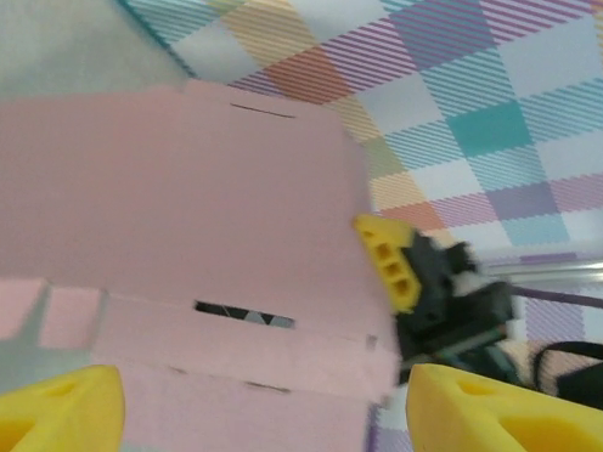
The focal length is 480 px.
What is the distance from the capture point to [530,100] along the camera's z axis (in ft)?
1.94

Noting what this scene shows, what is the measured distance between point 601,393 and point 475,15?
0.39 meters

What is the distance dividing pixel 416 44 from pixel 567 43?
15.3 cm

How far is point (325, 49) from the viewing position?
1.866 feet

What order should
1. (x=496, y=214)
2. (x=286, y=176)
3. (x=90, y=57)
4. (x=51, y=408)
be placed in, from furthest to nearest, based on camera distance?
(x=496, y=214) > (x=90, y=57) > (x=286, y=176) > (x=51, y=408)

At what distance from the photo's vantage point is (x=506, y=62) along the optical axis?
549mm

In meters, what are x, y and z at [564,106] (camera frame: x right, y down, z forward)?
(0.315, -0.144, 0.591)

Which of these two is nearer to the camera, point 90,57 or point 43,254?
point 43,254

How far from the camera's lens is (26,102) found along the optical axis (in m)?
0.42

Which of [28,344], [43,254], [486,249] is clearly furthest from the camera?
[486,249]

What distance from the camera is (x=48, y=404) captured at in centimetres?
7.2

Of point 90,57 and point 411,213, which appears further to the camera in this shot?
point 411,213

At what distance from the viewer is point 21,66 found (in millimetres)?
421

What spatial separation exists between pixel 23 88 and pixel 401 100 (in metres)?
0.44

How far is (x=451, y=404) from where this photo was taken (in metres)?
0.08

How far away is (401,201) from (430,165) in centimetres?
10.6

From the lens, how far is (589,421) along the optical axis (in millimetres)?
72

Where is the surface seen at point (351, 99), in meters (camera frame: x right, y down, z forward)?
(0.066, -0.168, 0.631)

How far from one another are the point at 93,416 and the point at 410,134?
0.64m

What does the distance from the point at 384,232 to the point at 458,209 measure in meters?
0.56

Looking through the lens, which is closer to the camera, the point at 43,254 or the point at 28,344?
the point at 43,254

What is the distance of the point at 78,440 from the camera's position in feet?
0.23

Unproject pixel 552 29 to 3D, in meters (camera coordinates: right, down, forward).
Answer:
(0.259, -0.204, 0.506)
